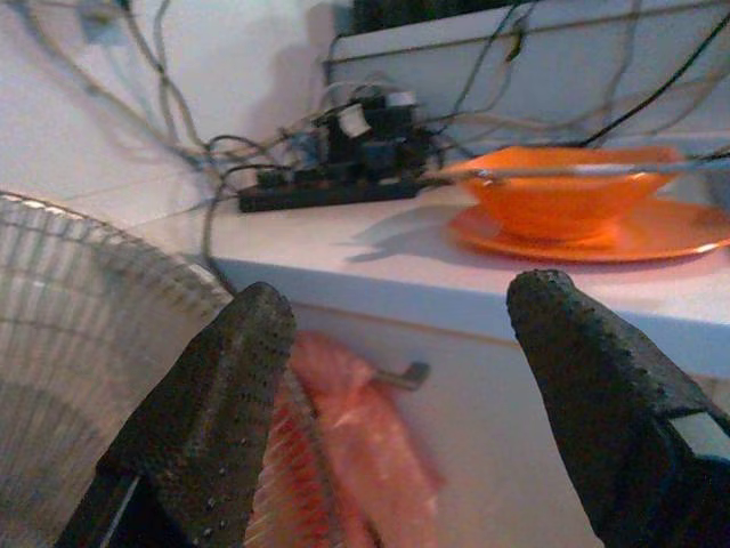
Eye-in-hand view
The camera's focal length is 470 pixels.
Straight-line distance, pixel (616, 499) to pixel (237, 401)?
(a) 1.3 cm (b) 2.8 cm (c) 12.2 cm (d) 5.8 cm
(d) 5.8 cm
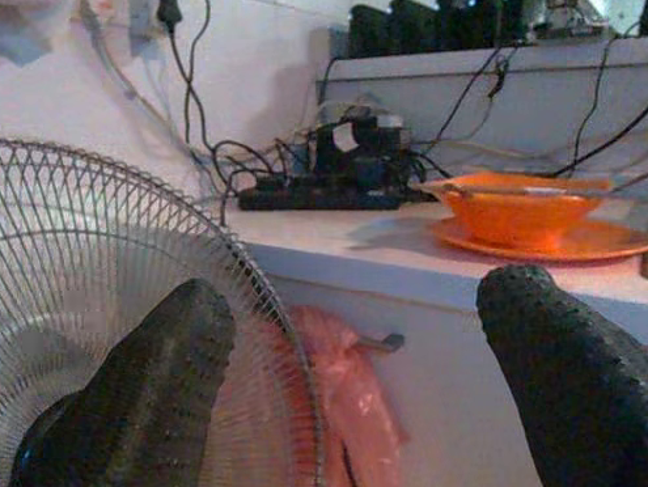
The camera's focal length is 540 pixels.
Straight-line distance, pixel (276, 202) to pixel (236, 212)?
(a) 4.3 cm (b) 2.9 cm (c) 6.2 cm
(c) 6.2 cm
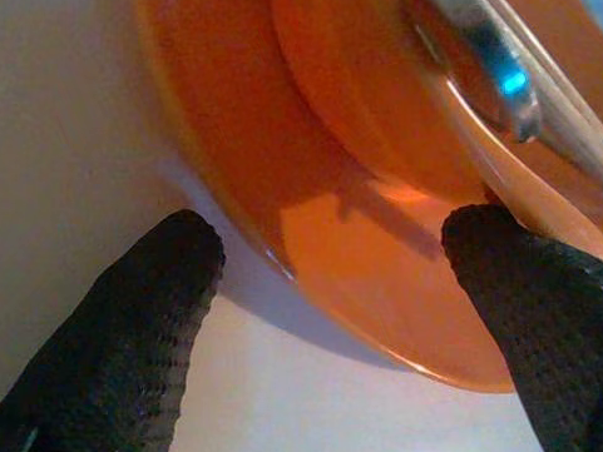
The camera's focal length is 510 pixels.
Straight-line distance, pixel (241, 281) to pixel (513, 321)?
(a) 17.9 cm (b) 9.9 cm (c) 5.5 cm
(c) 5.5 cm
